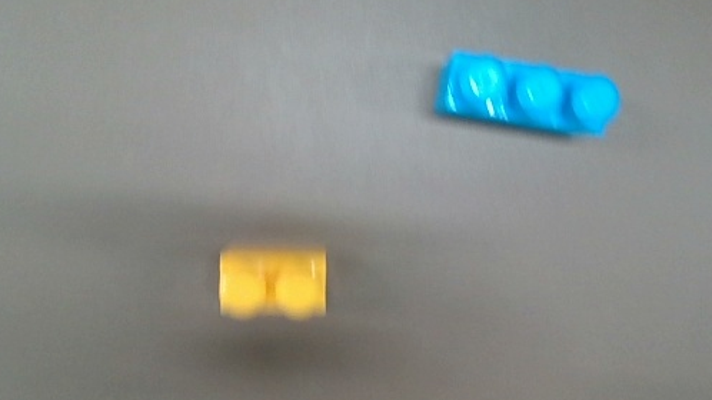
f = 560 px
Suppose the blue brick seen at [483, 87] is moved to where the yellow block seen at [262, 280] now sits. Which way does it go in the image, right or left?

Left.

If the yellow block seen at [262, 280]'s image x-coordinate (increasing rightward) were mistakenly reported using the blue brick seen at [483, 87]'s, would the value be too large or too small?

Too large.

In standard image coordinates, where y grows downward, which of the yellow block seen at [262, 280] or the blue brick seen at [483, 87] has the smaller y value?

The blue brick.

